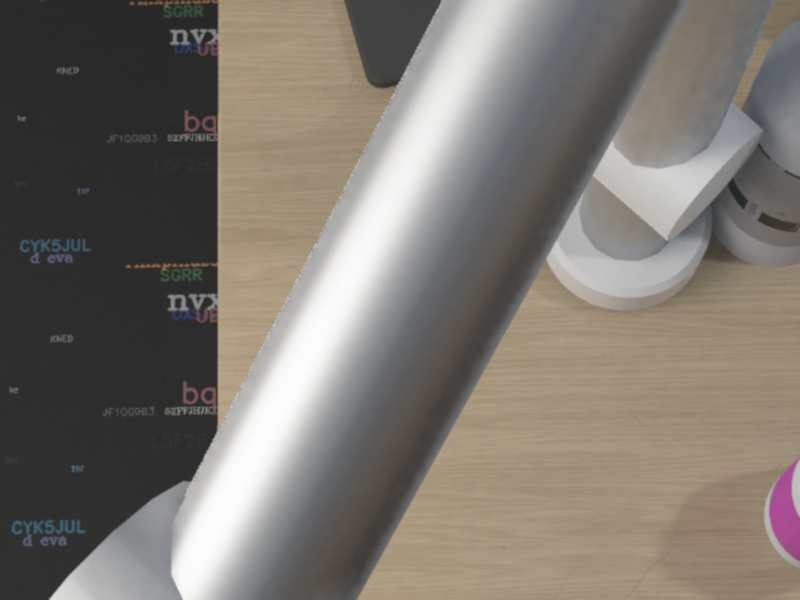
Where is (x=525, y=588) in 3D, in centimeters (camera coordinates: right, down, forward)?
(6.8, 15.7, 112.4)

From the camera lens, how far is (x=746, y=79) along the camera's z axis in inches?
47.40

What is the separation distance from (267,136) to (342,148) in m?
0.044

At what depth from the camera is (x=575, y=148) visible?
509mm

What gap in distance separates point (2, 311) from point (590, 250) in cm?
85.6

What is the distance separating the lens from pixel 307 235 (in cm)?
117.8

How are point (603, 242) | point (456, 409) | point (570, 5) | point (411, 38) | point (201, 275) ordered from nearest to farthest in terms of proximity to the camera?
1. point (570, 5)
2. point (456, 409)
3. point (603, 242)
4. point (411, 38)
5. point (201, 275)

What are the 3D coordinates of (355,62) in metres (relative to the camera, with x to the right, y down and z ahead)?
(-0.026, -0.138, 1.206)

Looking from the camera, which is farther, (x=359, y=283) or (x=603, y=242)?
(x=603, y=242)

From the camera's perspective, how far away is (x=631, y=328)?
1164mm

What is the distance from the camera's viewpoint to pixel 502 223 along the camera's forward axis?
1.673ft

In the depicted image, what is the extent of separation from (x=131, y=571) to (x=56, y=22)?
4.755 feet

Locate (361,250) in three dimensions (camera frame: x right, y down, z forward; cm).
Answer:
(-1.0, -1.2, 51.8)

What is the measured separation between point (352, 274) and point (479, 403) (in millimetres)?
639

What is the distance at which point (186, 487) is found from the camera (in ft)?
1.874

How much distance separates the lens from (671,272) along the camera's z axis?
1136 millimetres

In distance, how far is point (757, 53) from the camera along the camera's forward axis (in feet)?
3.965

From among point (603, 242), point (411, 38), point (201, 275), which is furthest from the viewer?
point (201, 275)

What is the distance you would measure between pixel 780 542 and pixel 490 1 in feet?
2.200

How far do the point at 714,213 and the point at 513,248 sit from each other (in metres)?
0.666

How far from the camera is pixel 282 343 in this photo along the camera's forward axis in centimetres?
53.3

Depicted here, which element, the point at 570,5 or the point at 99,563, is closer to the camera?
the point at 570,5

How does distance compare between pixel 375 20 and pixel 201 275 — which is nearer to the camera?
pixel 375 20
